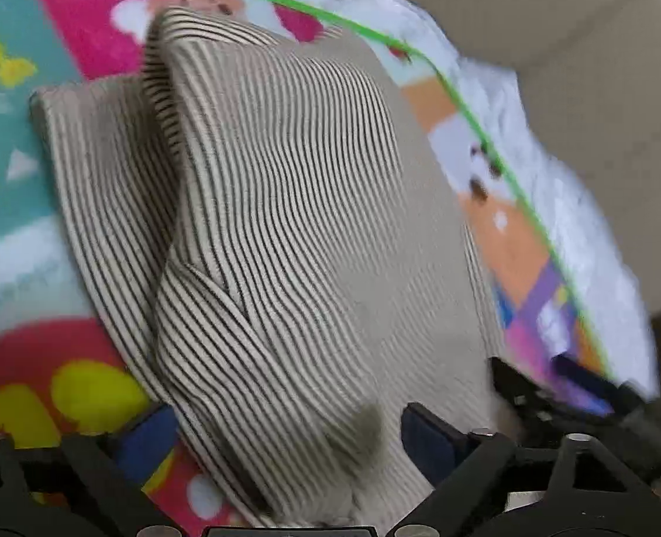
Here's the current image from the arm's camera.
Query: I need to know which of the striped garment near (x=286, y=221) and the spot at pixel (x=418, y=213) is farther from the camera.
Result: spot at pixel (x=418, y=213)
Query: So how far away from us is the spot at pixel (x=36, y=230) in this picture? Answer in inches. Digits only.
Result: 5.3
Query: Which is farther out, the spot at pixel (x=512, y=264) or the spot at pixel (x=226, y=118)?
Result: spot at pixel (x=512, y=264)
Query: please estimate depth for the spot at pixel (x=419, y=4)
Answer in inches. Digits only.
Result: 18.3
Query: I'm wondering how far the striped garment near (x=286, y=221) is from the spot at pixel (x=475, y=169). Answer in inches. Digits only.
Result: 10.1
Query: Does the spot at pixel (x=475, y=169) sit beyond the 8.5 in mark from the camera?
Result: yes
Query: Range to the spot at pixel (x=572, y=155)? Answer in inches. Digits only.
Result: 21.2
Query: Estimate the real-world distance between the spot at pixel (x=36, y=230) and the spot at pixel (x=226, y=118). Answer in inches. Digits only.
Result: 3.2
